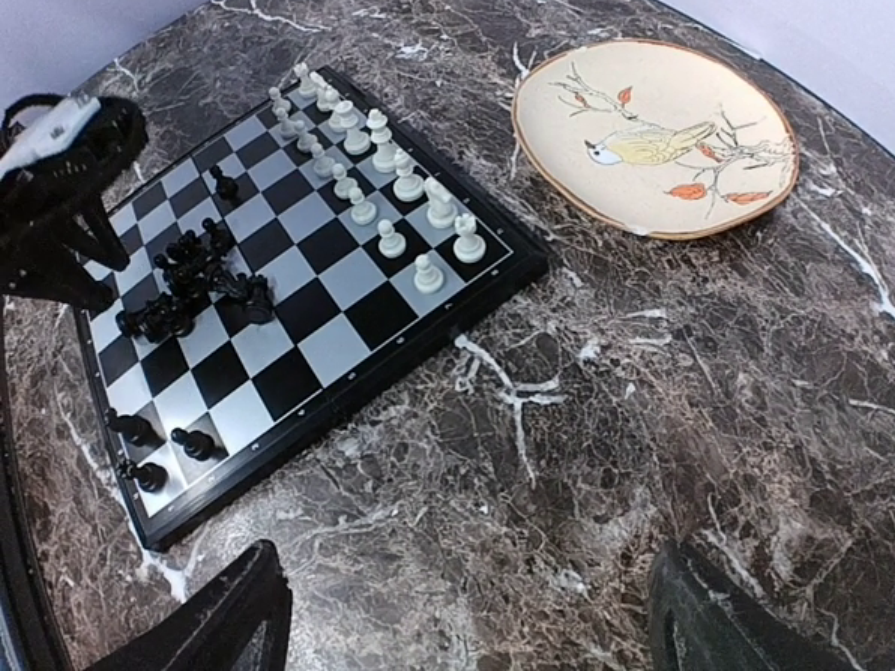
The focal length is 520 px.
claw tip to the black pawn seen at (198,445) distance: 21.0 centimeters
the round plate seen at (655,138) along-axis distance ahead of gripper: 28.4 centimeters
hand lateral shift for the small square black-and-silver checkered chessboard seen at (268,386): 10.9 centimeters to the left
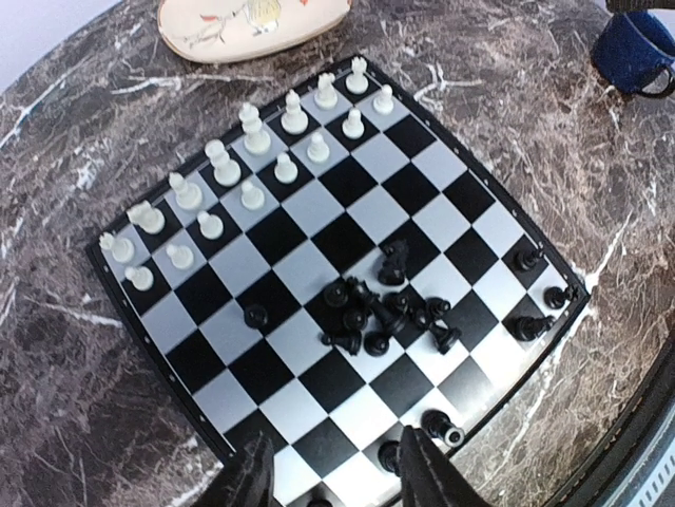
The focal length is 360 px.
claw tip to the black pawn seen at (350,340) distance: 11.8 centimeters
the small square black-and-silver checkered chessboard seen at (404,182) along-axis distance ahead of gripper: 18.8 centimeters
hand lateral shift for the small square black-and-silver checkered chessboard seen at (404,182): 5.1 centimeters to the right
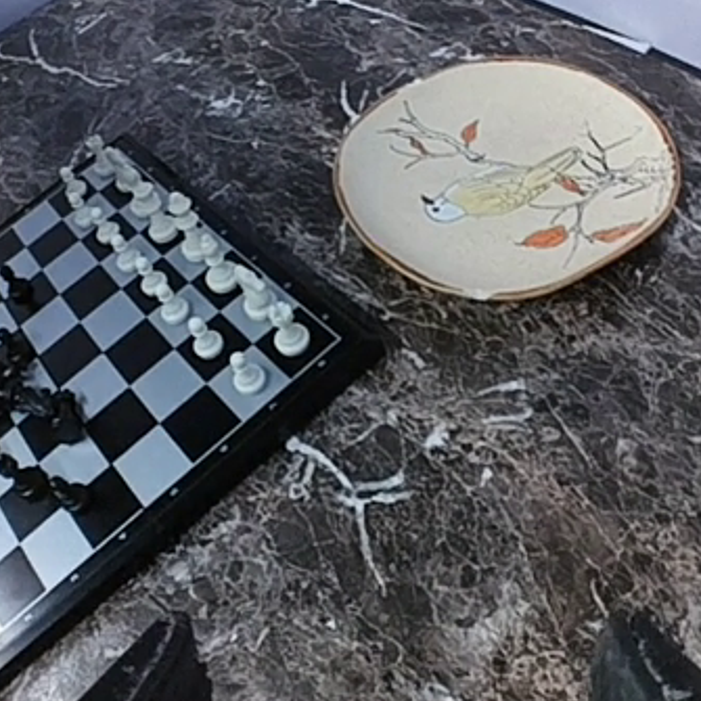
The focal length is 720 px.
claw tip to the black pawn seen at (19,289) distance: 39.4 centimeters
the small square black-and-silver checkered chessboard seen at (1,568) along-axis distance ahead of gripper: 14.6 centimeters
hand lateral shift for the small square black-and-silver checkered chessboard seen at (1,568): 19.6 centimeters to the left
